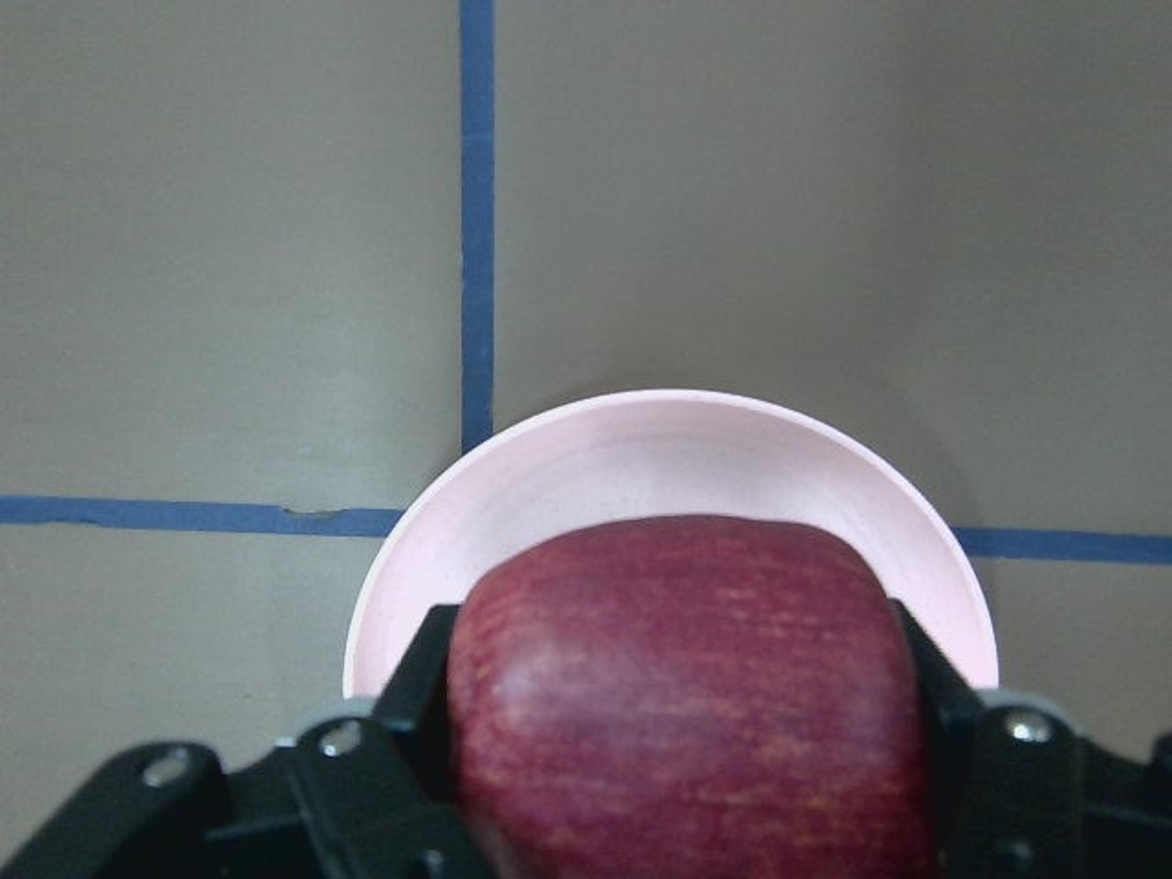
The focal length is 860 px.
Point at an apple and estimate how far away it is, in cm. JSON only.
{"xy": [682, 691], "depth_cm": 10.6}
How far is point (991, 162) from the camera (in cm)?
24.9
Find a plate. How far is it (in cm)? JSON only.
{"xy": [632, 453], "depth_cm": 25.7}
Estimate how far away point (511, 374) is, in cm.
26.5
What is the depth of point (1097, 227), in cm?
25.2
